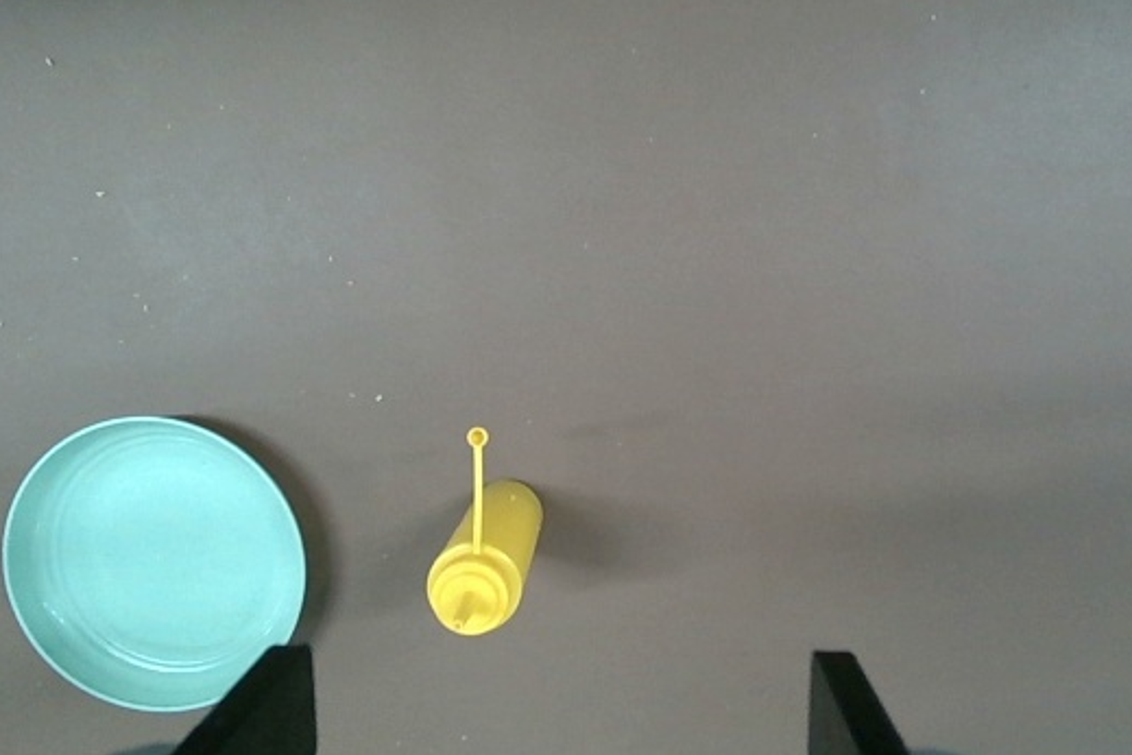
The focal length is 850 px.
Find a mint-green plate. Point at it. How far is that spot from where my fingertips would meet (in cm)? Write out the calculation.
Where the fingertips would meet: at (571, 669), depth ≈ 16.4 cm
Mint-green plate: at (153, 559), depth ≈ 56.4 cm
Forward = object depth − fingertip depth = 56.4 − 16.4 = 40.0 cm
Right of the fingertips ≈ -30.8 cm
Down from the fingertips ≈ 7.4 cm
Distance = √(forward² + right² + down²) = √(40.0² + (-30.8)² + 7.4²) = 51.0 cm
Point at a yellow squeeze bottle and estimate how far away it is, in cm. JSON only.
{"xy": [478, 574], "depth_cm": 41.3}
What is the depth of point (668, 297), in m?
0.545
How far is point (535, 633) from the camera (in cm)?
57.1
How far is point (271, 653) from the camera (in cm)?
14.4
